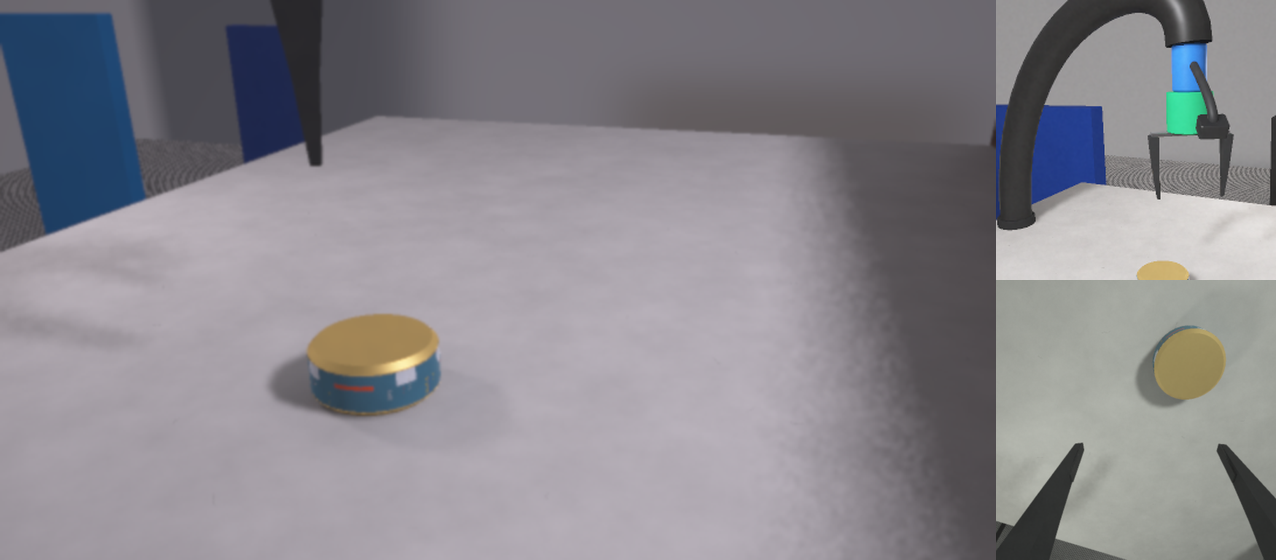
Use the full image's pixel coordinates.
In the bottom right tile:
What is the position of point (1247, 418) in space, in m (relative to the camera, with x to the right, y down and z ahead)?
(0.173, -0.002, 0.314)

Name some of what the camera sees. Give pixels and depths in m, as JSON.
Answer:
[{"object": "can", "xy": [1188, 362], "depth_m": 0.235}]

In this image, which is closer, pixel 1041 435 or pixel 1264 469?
pixel 1041 435

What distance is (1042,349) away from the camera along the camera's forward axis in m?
0.26

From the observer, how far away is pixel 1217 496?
409 mm

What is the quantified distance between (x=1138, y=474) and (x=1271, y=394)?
0.825ft

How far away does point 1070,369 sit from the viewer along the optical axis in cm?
27.5

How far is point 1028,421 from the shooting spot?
1.044 ft

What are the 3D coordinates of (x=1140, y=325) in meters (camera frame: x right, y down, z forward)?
(0.006, -0.114, 0.247)

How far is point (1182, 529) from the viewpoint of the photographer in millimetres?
467

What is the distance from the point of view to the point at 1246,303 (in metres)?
0.23

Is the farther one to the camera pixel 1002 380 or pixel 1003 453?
pixel 1003 453

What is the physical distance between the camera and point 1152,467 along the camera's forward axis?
36.7cm

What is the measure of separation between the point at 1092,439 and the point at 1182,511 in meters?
0.26

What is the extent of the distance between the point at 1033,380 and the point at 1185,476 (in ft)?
0.98

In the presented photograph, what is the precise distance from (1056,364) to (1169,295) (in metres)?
0.16

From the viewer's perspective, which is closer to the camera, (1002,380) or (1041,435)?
(1002,380)

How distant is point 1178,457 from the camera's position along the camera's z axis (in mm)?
355
